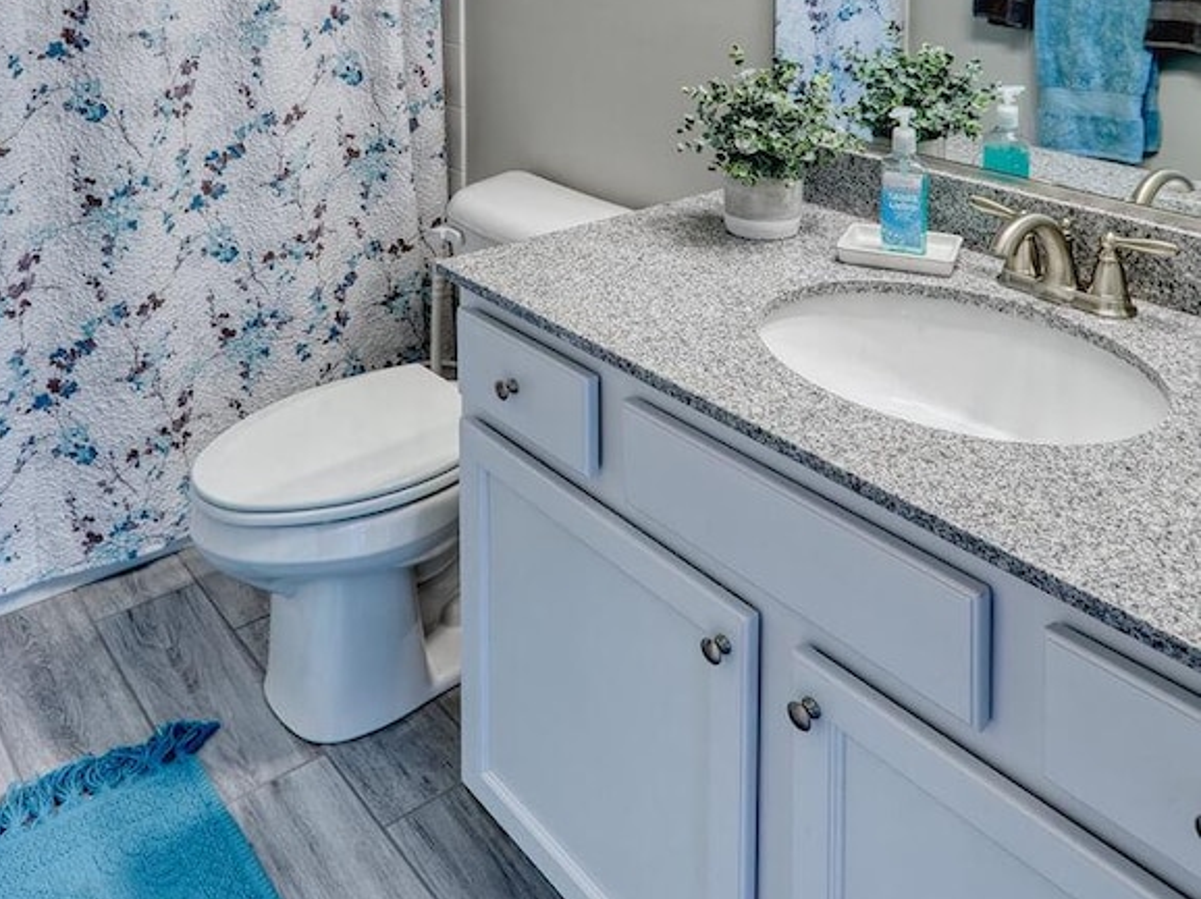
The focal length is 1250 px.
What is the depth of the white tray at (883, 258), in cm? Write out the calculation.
Edges: (838, 240), (959, 258)
Actual span ≈ 15.1 cm
Apparent span = √((959 - 838)² + (258 - 240)²) = 122 px
Depth = focal length · actual span / apparent span = 1250 · 15.1 / 122 = 154.7 cm
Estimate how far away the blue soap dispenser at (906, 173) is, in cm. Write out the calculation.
Edges: (904, 107), (904, 254)
Actual span ≈ 18.1 cm
Apparent span = 254 - 107 = 147 px
Depth = focal length · actual span / apparent span = 1250 · 18.1 / 147 = 153.9 cm
